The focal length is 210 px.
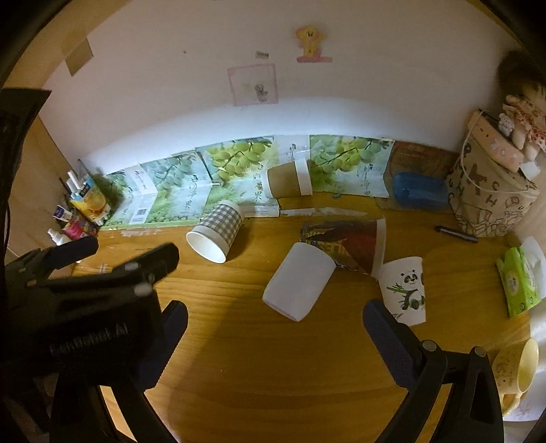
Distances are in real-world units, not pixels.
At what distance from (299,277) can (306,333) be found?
8.0 centimetres

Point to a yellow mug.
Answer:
[519,370]

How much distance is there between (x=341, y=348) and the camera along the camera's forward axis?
240mm

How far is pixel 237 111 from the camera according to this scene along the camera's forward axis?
0.287 metres

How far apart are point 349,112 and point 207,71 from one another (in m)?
0.226

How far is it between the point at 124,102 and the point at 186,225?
0.912 feet

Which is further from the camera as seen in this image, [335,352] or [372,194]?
[372,194]

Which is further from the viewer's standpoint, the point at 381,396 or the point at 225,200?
the point at 225,200

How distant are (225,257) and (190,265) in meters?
0.078

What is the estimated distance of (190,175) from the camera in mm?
406

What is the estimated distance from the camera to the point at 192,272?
0.325 meters

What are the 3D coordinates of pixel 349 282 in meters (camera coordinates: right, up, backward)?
(0.104, -0.060, -0.286)

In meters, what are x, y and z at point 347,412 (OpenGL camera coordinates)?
(0.091, -0.219, -0.191)

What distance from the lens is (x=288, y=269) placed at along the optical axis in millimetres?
255

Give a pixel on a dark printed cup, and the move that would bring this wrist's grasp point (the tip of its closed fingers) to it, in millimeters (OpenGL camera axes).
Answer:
(348,244), offset (86, 32, -116)

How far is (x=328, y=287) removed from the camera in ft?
0.939

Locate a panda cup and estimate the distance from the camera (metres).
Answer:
[406,290], 0.211 metres

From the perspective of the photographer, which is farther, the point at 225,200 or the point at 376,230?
the point at 225,200

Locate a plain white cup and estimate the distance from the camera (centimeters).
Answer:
(299, 281), 24.5 centimeters

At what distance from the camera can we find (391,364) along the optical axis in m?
0.066

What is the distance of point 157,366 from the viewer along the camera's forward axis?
6.7 centimetres
